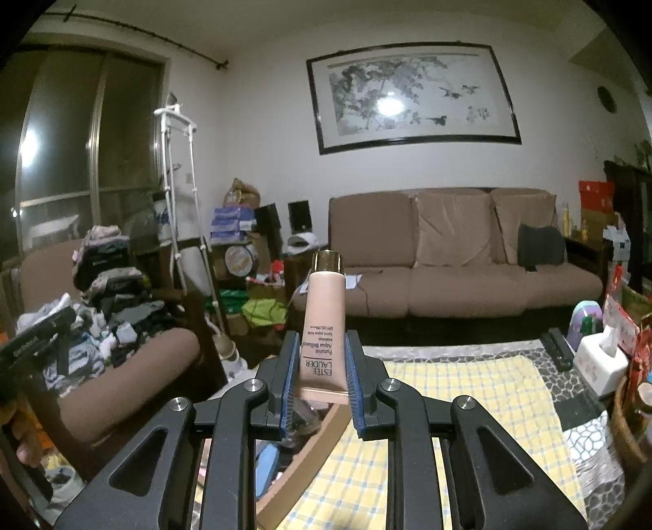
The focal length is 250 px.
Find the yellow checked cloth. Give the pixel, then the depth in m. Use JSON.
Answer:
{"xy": [490, 391], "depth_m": 0.439}

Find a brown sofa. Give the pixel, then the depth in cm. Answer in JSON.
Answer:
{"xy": [465, 265], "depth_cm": 138.8}

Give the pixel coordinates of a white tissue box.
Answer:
(599,363)

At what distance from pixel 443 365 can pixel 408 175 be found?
1.531 m

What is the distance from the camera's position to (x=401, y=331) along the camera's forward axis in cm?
118.0

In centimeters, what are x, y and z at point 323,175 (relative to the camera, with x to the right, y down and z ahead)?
(2.4, -77.8, 192.8)

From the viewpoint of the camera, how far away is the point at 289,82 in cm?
177.3

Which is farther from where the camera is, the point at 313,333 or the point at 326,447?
the point at 326,447

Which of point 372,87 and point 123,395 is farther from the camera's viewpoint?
point 372,87

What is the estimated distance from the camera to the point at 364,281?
1.382 metres

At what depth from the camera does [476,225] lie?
1.375 metres

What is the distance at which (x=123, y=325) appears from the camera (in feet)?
2.418

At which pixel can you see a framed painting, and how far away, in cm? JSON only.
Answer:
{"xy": [412, 98], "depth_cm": 153.2}

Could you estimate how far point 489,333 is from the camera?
1005 mm

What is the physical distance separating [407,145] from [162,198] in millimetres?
1709

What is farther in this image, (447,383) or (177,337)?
(177,337)

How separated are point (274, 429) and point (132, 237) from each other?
1843 mm

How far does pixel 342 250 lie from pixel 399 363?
1224 millimetres

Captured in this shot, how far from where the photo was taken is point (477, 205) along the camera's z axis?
4.542 feet

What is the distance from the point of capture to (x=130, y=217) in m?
1.336

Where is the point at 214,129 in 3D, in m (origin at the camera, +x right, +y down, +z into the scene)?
(-0.988, -1.324, 1.924)

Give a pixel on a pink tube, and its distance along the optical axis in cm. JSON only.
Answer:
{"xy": [324, 326], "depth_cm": 11.4}
